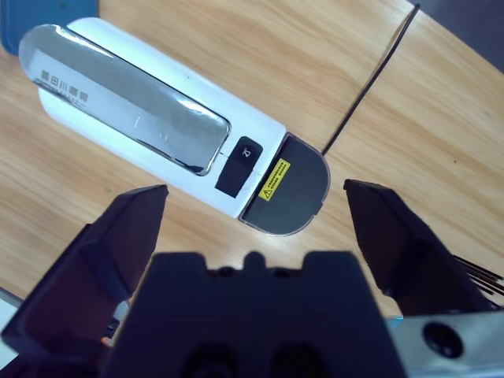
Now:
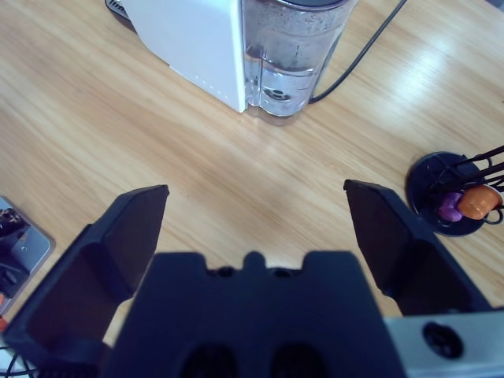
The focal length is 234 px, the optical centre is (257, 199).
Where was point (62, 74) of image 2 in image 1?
[87, 176]
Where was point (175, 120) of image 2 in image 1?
[190, 208]
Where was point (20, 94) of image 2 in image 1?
[58, 196]
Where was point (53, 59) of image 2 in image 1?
[74, 161]
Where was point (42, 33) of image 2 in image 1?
[50, 133]
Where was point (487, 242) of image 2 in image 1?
hidden
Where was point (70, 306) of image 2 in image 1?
on the gripper
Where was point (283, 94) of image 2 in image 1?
hidden
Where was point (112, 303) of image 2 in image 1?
on the gripper
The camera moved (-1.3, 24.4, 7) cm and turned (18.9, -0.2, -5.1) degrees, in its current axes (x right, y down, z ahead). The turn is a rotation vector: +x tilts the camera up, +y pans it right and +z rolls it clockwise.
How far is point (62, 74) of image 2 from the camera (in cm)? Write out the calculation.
In image 1: (87, 176)
Lens distortion: small
Without the rotation = (87, 176) rotated by (-18.9, 0.2, 5.1) degrees = (86, 239)
Disparity in y = 239 − 74 = 165 px
Pixels from centre = 239 − 199 = 40 px
Depth = (focal length × move down − pixels from centre × move ahead) ÷ disparity = (234 × 24.4 − 40 × 7) ÷ 165 = (5709.6 − 280) ÷ 165 = 5429.6 ÷ 165 = 32.9 cm
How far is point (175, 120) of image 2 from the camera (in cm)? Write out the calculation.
In image 1: (190, 208)
Lens distortion: small
Without the rotation = (190, 208) rotated by (-18.9, 0.2, 5.1) degrees = (182, 283)
Disparity in y = 283 − 120 = 163 px
Pixels from centre = 283 − 199 = 84 px
Depth = (focal length × move down − pixels from centre × move ahead) ÷ disparity = (234 × 24.4 − 84 × 7) ÷ 163 = (5709.6 − 588) ÷ 163 = 5121.6 ÷ 163 = 31.4 cm
